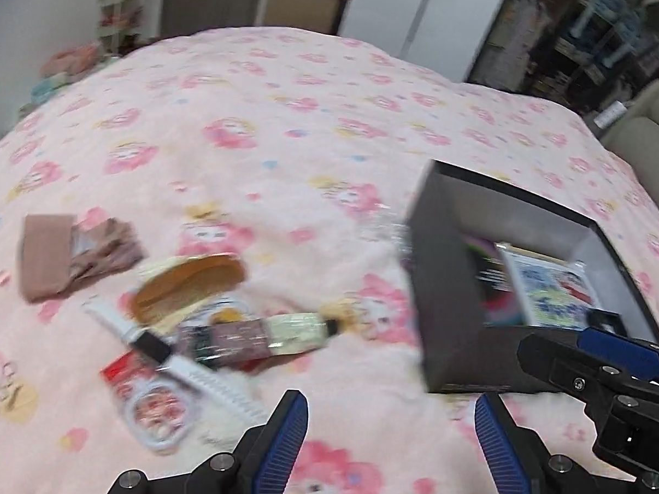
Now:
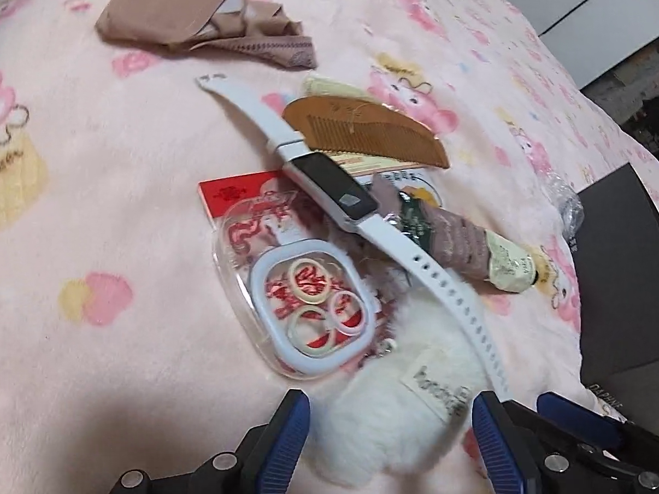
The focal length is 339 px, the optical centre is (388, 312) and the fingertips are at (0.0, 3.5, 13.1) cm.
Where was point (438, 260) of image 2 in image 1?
[214, 367]
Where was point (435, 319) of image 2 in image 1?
[208, 405]
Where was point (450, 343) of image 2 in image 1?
[217, 415]
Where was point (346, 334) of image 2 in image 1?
[176, 426]
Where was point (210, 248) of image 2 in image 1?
[112, 403]
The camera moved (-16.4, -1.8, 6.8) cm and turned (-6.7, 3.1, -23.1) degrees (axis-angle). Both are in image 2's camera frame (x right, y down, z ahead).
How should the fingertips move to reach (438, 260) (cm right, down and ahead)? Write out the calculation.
Match in image 1: (214, 367)
Lens distortion: too large to triangulate
Depth by eye ≈ 16.1 cm
Right of the camera = (x − centre x) × depth / focal length = (438 − 388) × 16.1 / 339 = 2.4 cm
Down from the camera = (y − centre y) × depth / focal length = (260 − 312) × 16.1 / 339 = -2.5 cm
From the fingertips = (right, down, depth) − fingertips = (2.4, -2.5, 16.1) − (0.0, 3.5, 13.1) = (2.4, -6.0, 3.0) cm
Would the fingertips close on that exact spot? no
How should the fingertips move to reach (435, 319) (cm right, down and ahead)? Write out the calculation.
Match in image 1: (208, 405)
Lens distortion: too large to triangulate
Depth by eye ≈ 13.1 cm
Right of the camera = (x − centre x) × depth / focal length = (435 − 388) × 13.1 / 339 = 1.8 cm
Down from the camera = (y − centre y) × depth / focal length = (319 − 312) × 13.1 / 339 = 0.3 cm
From the fingertips = (right, down, depth) − fingertips = (1.8, 0.3, 13.1) − (0.0, 3.5, 13.1) = (1.8, -3.2, 0.0) cm
Would the fingertips close on that exact spot? no
